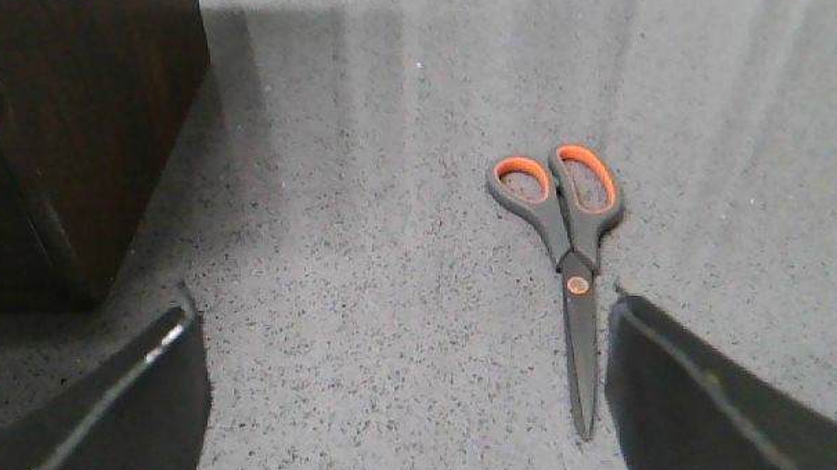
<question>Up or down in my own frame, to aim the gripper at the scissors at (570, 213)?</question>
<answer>In the tool frame, pointing straight at the scissors at (570, 213) requires the gripper to move down.</answer>
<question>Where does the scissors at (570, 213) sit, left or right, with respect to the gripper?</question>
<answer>Aligning the TCP with the scissors at (570, 213) requires a shift to the right.</answer>
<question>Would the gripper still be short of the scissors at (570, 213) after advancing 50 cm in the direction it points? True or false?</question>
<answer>false</answer>
